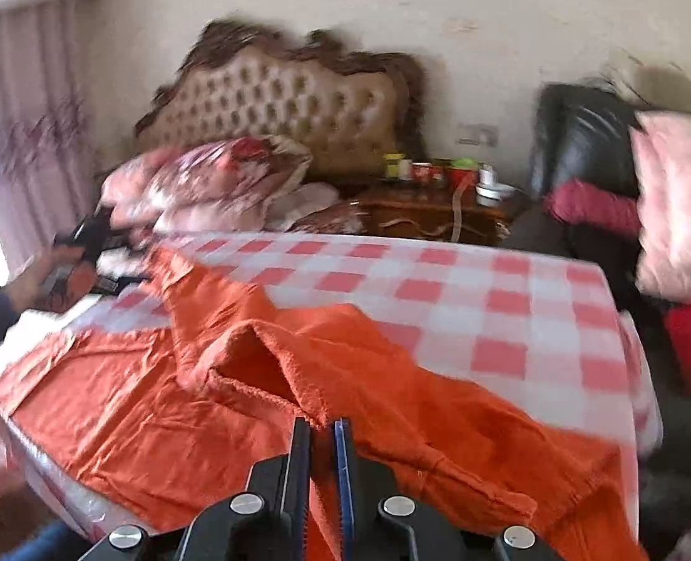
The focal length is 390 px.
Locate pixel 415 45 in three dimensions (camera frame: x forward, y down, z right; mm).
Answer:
(1407, -1007, 307)

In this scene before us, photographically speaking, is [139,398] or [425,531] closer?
[425,531]

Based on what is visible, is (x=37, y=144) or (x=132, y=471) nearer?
(x=132, y=471)

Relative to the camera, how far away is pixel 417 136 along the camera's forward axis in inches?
61.74

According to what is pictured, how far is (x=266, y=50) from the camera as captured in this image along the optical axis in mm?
1669

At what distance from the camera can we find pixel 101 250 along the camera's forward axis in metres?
0.513

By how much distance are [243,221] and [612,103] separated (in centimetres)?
140.8

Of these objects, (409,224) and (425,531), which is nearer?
(425,531)

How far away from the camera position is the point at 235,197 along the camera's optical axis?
4.873ft

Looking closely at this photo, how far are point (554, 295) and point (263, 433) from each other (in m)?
0.385

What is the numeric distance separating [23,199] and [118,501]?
117.62 inches

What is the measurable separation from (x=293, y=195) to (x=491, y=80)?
98.6 cm

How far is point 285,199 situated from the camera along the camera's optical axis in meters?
1.639

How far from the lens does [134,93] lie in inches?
91.80

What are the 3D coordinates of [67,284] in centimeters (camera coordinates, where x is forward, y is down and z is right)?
(42.6, -0.8, -37.4)

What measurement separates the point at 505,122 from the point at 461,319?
1.288 meters

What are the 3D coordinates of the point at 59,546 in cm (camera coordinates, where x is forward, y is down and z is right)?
(27.9, 30.3, -34.1)

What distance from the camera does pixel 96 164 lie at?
8.504ft

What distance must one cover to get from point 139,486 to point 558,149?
133.5cm

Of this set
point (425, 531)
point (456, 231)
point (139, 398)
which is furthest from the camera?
point (456, 231)

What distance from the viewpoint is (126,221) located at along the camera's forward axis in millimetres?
2024

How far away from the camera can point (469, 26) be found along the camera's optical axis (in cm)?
125.8

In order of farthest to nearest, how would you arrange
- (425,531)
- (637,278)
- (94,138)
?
(94,138) → (637,278) → (425,531)
